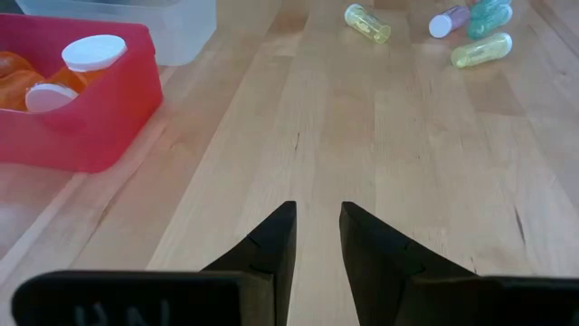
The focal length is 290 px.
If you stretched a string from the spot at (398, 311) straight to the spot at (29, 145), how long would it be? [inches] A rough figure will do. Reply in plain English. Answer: Just about 10 inches.
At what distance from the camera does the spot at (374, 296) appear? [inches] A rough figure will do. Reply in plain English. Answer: It's 3 inches away.
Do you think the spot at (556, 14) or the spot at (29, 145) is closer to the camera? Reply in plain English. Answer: It looks like the spot at (29, 145) is nearer.
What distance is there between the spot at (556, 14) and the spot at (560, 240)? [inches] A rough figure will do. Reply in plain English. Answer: It comes to 15 inches.
